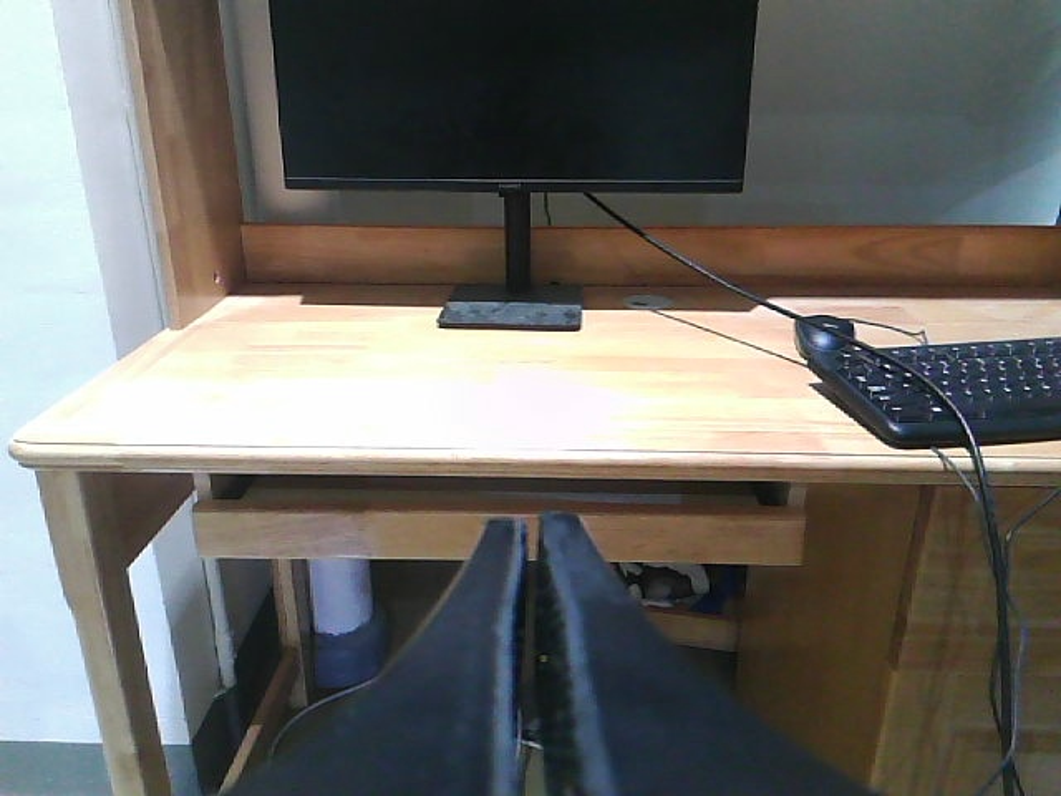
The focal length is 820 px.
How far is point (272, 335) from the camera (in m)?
0.935
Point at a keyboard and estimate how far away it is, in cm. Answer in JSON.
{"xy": [954, 387], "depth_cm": 73.0}
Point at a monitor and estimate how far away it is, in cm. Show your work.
Location: (511, 92)
Opposite edges: (282, 165), (745, 165)
Size in pixels = 745 − 282 = 463 px
True size ≈ 53.7 cm
Distance = focal length × true size ÷ size in pixels = 820 × 53.7 ÷ 463 = 95.1 cm
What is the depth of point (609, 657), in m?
0.079
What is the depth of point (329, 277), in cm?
115.3
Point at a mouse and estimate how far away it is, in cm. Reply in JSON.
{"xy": [824, 332], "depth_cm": 87.1}
